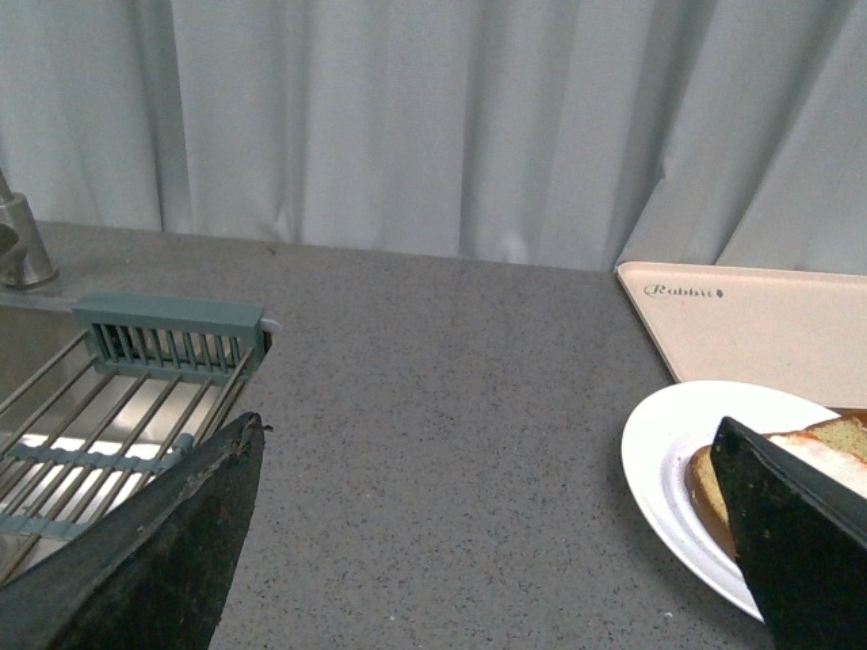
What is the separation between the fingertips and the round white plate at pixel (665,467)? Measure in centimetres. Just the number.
34.8
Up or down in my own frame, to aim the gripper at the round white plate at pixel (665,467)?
down
